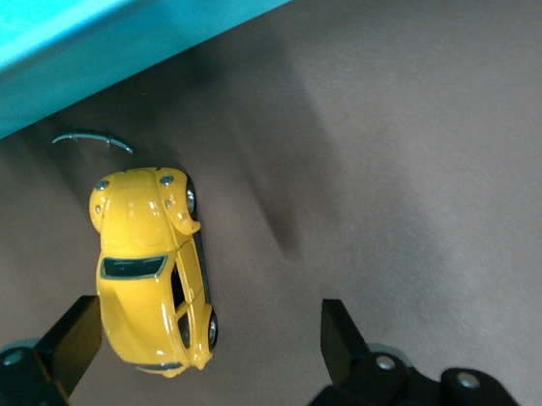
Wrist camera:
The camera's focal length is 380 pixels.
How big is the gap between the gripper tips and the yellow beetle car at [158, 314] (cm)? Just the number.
2.3
